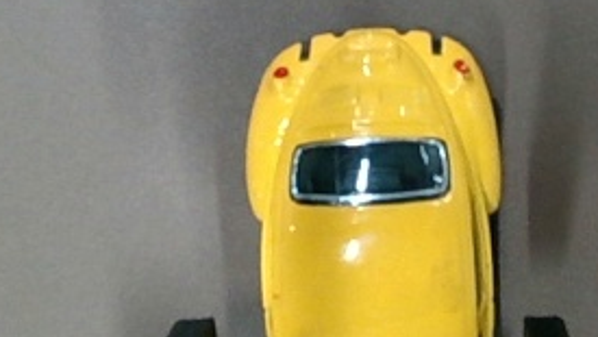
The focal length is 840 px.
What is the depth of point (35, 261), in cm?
17.7
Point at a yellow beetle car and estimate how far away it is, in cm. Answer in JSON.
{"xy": [375, 172], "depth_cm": 14.6}
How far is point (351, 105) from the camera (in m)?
0.149
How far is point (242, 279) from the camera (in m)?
0.179
